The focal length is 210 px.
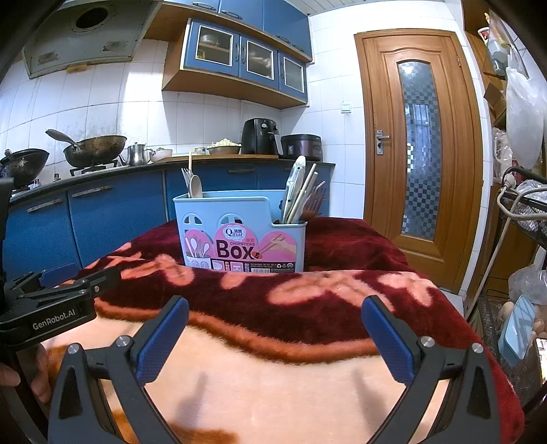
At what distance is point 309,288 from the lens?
0.790 ft

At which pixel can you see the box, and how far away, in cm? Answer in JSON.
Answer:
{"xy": [239, 218], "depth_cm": 26.7}

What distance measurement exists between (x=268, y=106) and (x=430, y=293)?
1843mm

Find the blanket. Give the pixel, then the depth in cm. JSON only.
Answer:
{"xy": [274, 393], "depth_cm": 11.1}

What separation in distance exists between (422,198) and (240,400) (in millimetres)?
1492

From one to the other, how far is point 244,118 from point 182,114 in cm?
52.4

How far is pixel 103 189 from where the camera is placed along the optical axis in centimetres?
50.8

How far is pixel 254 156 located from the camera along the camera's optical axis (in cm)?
94.3

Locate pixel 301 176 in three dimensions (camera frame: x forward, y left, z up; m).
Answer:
(0.310, -0.042, 0.093)

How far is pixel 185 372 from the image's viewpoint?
124 mm

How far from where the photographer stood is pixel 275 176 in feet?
3.646

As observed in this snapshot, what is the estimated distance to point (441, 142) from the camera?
92.9 centimetres

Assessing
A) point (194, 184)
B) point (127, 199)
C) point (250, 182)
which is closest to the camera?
point (194, 184)

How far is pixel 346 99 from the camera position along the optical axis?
1.278 m

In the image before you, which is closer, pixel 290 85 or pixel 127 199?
pixel 127 199

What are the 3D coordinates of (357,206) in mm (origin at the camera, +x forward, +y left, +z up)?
(1479, -627, 233)

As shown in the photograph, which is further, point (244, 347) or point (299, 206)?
point (299, 206)

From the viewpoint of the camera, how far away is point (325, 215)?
63.45 inches

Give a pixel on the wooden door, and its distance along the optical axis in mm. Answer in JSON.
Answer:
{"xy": [422, 163], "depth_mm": 1068}

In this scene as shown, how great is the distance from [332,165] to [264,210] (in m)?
1.425
